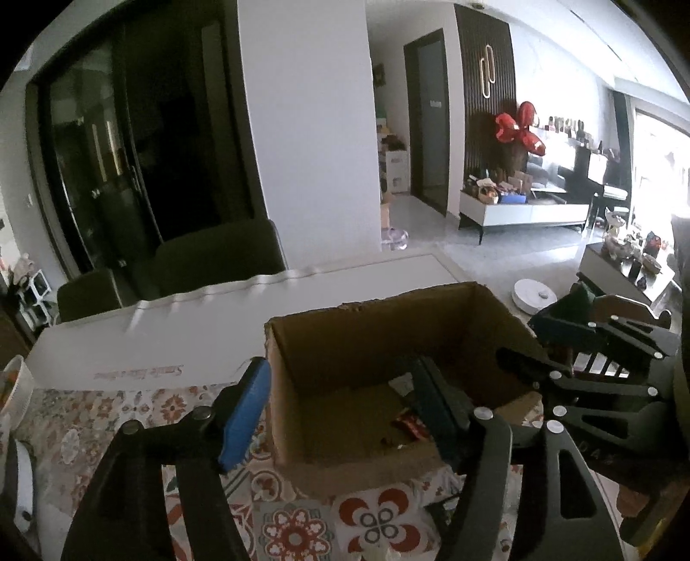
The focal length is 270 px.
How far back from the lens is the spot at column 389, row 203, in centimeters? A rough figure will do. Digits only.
184
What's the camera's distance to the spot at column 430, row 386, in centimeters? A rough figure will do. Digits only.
9
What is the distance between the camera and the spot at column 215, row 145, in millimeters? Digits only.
1129
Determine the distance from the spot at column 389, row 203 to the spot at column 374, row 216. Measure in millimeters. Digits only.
525
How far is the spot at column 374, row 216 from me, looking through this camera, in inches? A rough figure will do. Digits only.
55
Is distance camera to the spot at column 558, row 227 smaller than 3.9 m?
Yes.
